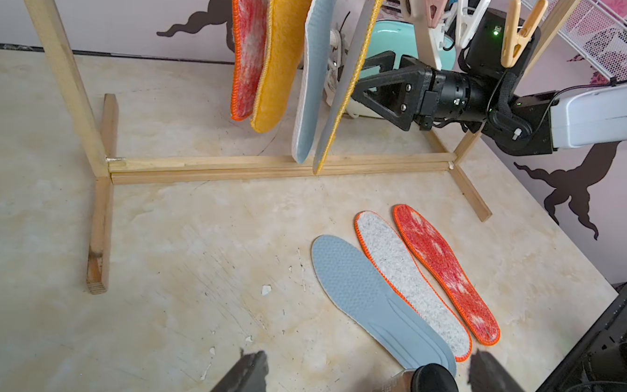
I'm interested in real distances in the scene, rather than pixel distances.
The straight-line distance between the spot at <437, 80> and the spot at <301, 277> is 0.28 meters.
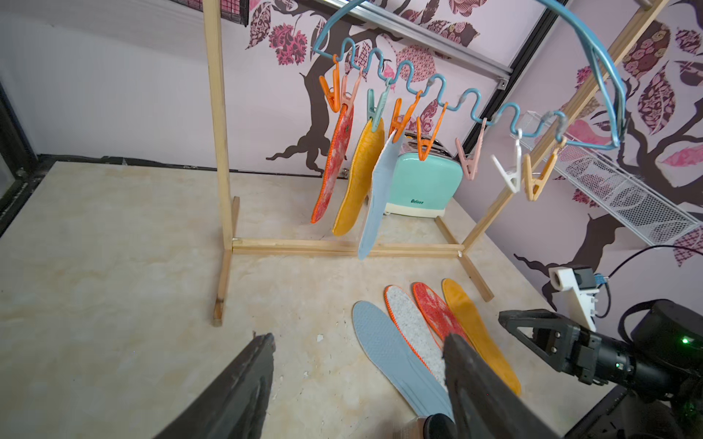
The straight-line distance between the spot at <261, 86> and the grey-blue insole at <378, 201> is 0.41 meters.
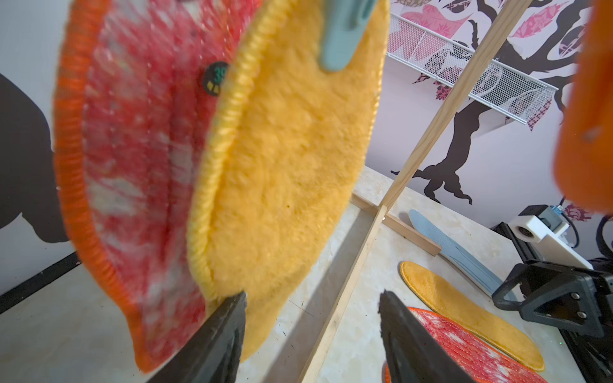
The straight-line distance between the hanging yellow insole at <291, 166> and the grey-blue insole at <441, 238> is 0.54 meters.
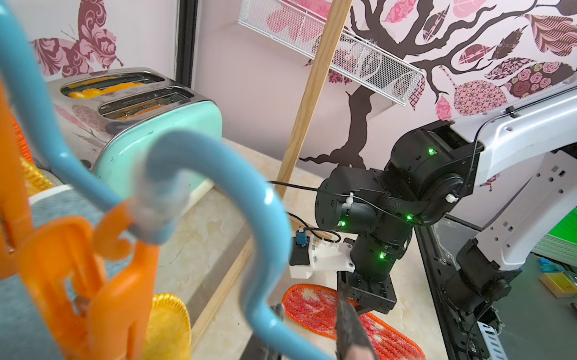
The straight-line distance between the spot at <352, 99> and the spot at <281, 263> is 0.68 meters.
